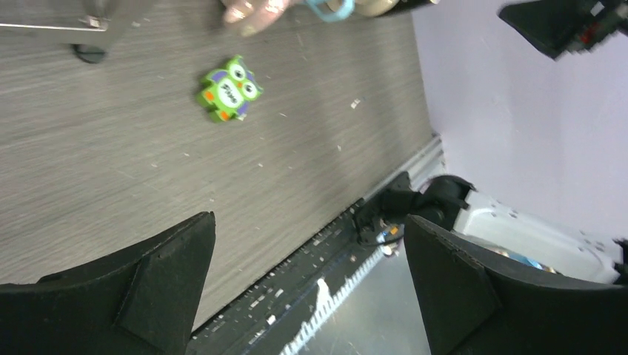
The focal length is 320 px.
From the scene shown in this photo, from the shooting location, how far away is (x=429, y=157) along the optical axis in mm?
766

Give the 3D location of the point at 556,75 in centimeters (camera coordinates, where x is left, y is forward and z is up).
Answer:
(-46.7, 60.9, 20.0)

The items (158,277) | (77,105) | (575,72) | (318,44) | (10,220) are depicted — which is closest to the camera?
(158,277)

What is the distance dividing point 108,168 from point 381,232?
449 millimetres

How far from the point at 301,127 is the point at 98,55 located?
0.818 feet

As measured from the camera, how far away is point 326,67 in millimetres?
490

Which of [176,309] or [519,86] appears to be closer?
[176,309]

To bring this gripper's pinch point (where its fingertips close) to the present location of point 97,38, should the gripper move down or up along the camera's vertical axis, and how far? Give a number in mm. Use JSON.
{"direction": "up", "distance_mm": 118}

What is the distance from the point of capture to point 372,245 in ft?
1.890

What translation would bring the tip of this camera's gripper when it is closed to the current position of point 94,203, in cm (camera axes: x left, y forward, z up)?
(18.4, 12.0, -0.2)

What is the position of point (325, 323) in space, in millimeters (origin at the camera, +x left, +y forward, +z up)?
(-18, 488, -221)

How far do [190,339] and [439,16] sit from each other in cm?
74.5

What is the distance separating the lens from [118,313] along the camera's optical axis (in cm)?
7.5

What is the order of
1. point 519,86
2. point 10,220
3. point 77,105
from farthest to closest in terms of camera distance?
point 519,86 → point 77,105 → point 10,220

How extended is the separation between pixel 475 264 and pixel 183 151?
304 mm

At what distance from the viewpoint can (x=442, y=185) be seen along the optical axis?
1.687ft

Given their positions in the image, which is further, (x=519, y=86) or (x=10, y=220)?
(x=519, y=86)

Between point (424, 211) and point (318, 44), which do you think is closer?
point (318, 44)

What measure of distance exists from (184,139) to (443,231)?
28.5 cm

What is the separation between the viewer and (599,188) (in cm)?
64.0

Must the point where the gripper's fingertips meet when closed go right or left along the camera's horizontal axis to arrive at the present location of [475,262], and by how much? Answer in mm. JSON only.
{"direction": "right", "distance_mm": 46}

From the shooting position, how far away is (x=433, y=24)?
69.6 cm

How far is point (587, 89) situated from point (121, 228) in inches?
30.59

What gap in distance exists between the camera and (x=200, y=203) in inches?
13.40

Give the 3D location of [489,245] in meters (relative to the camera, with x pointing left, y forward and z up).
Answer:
(-0.265, 0.479, -0.100)

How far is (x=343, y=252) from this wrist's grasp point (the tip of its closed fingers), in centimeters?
38.8

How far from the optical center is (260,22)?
299 mm
